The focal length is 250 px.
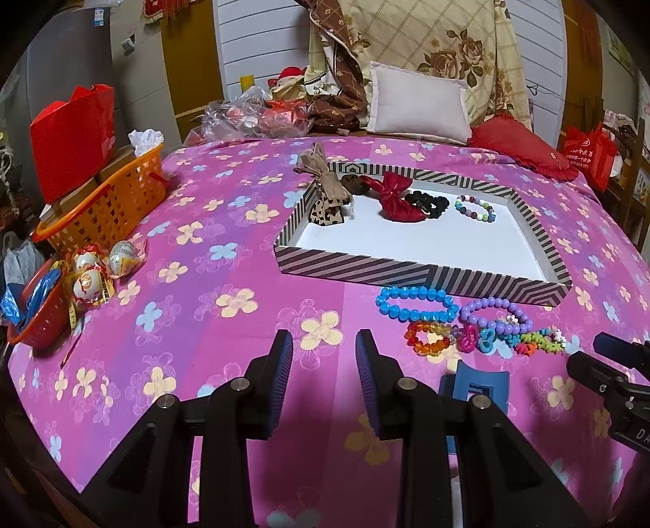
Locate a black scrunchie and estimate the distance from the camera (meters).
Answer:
(427, 203), 0.309 meters

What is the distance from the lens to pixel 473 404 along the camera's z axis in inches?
2.46

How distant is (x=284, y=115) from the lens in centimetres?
75.0

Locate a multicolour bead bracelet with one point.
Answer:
[475,208]

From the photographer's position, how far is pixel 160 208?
41.8 centimetres

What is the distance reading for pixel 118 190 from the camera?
1.024 ft

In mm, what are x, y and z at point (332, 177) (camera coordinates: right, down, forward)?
(10, -127, 316)

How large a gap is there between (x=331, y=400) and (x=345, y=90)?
97.2cm

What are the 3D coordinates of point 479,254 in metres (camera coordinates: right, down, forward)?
(0.190, -0.022, 0.264)

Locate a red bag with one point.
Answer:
[73,130]

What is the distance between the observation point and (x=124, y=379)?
0.562ft

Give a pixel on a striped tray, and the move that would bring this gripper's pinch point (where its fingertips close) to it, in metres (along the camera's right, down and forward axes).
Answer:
[423,273], offset (0.089, -0.034, 0.083)

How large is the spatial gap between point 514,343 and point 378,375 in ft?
0.58

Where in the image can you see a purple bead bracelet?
(494, 315)

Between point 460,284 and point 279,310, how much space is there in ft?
0.57

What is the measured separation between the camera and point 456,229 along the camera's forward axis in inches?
11.82

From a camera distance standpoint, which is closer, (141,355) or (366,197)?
(141,355)

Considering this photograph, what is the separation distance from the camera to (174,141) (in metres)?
1.14

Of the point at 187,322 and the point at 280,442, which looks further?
the point at 187,322

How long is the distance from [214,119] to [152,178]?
414 mm

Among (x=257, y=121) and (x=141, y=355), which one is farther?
(x=257, y=121)

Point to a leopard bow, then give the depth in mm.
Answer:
(327, 206), 304 mm

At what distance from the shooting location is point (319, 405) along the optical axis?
164 mm
